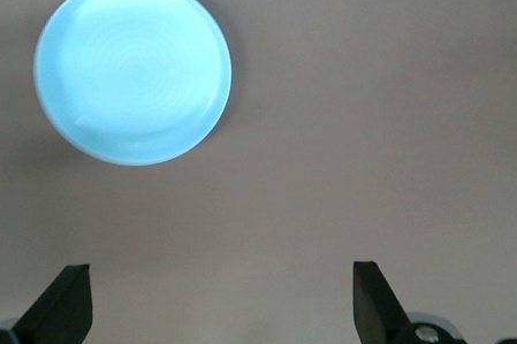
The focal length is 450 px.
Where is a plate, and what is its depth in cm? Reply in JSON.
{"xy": [131, 58], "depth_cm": 43.9}
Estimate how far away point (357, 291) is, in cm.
14.1
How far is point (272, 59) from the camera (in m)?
0.46
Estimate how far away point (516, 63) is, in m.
0.50
